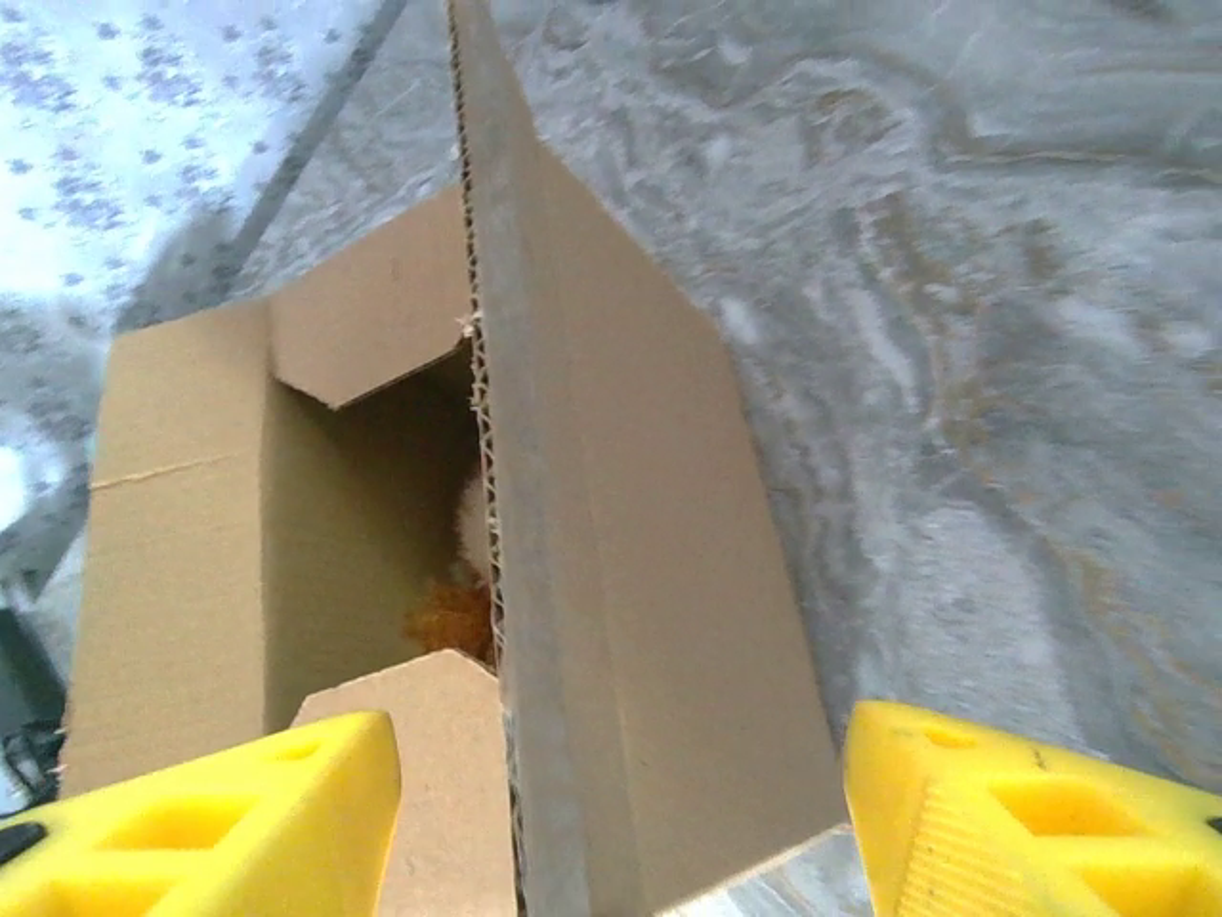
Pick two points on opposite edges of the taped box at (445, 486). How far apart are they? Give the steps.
True size ≈ 26.5 cm
Edge pixels: (87, 584), (739, 407)
Size in the image = √((739 − 87)² + (584 − 407)²) = 676 px
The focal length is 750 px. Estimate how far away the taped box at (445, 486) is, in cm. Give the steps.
Depth = focal length × true size / size in the image = 750 × 26.5 / 676 = 29.4 cm
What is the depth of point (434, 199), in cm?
26.4
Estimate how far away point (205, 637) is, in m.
0.24
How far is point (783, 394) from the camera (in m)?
0.36
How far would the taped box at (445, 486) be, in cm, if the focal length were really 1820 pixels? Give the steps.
Depth = focal length × true size / size in the image = 1820 × 26.5 / 676 = 71.3 cm
